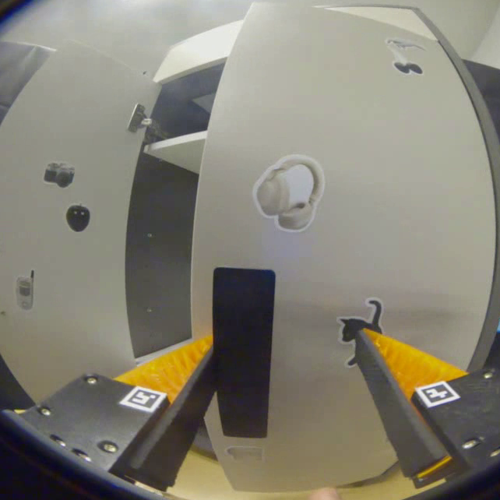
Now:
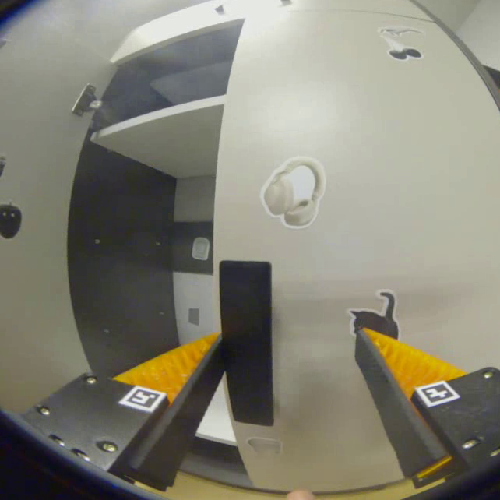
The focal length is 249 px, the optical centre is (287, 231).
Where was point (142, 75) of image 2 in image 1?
[184, 94]
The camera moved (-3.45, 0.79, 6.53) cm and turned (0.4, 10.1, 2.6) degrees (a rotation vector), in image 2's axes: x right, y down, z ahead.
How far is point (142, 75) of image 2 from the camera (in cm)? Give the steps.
Match in image 1: (184, 94)
Lens distortion: too large to triangulate
Estimated depth: about 30.9 cm
